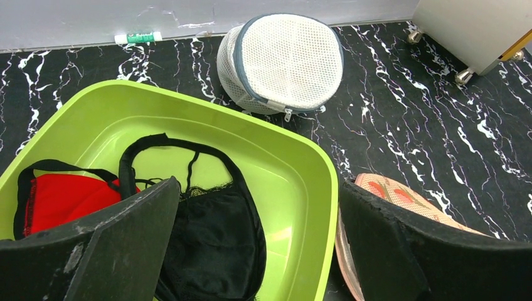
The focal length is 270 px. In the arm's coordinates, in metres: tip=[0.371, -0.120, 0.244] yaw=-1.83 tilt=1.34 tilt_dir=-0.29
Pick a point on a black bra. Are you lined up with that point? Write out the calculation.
Black bra: at (216, 245)
Spot straight below the gripper: (237, 242)
Error right in the picture ~ -0.027 m
Error up in the picture ~ -0.005 m
Picture right, in the arm's axes = (cos(yaw), sin(yaw)) = (cos(-1.83), sin(-1.83)) = (-0.256, -0.967)
Picture up, in the arm's axes = (-sin(yaw), cos(yaw)) = (0.967, -0.256)
Move = error right * picture right + error up * picture up = -0.027 * (-0.256, -0.967) + (-0.005) * (0.967, -0.256) = (0.002, 0.027) m
Target = tip + move = (0.371, -0.120) + (0.002, 0.027) = (0.373, -0.093) m
Length of the move = sqrt(0.002**2 + 0.027**2) = 0.027 m
Lined up (within 0.02 m)? 0.027 >= 0.02, so no
